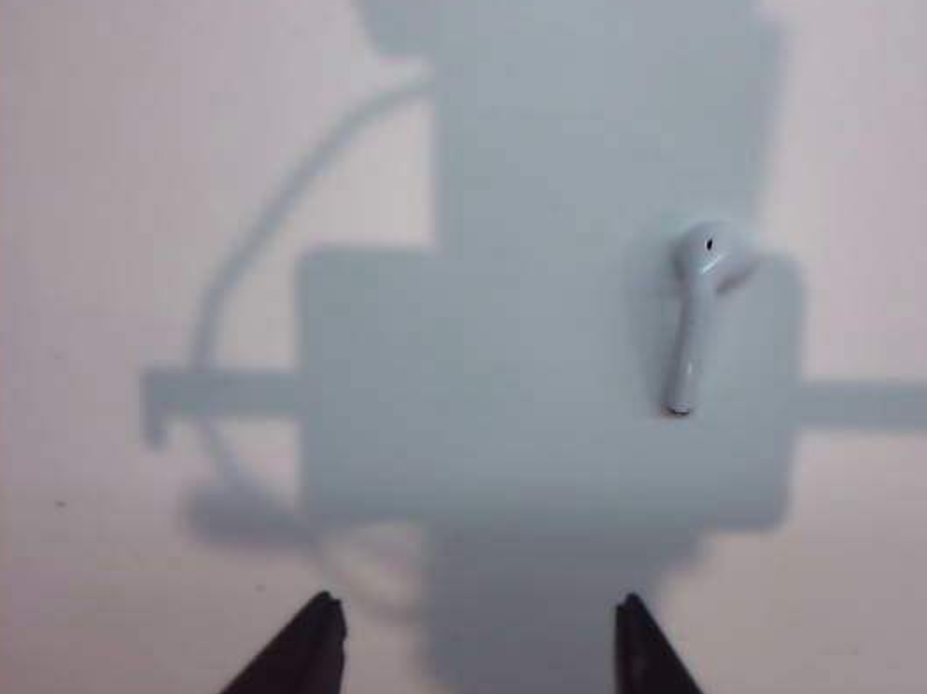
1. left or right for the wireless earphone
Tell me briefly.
Right, judging by the image.
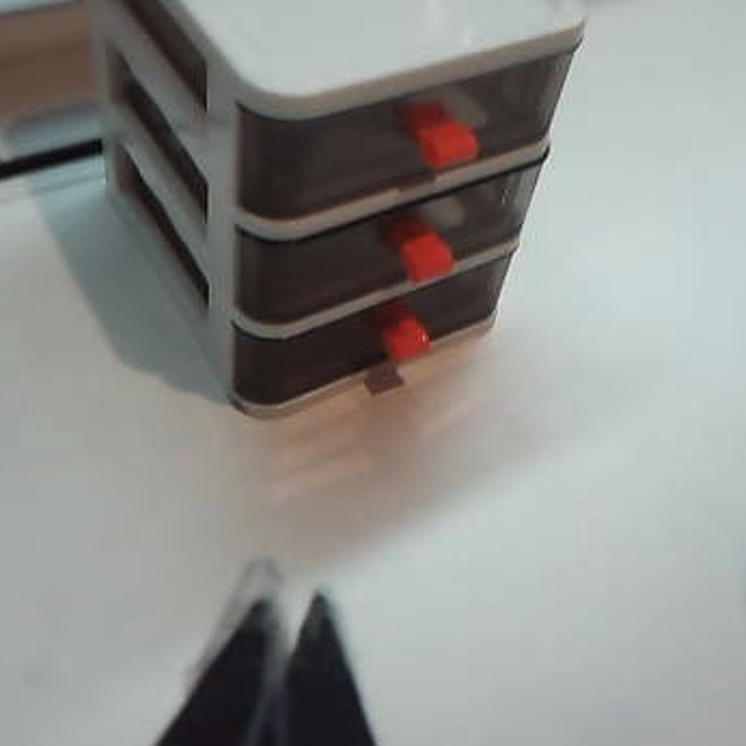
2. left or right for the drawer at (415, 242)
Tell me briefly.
Right, judging by the image.
